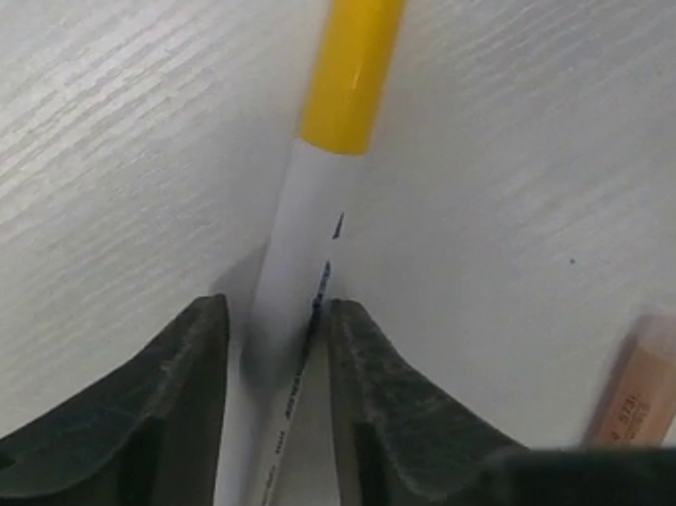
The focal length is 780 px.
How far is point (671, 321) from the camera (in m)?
0.15
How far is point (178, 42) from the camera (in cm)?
13.7
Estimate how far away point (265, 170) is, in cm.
14.2
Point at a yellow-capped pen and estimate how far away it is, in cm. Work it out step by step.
Pixel: (356, 44)
Edges: (262, 268), (325, 286)
Size in the image = sqrt((325 - 262)**2 + (286 - 268)**2) = 66 px
True size ~ 1.2 cm
Depth = focal length * true size / size in the image = 780 * 1.2 / 66 = 14.2 cm
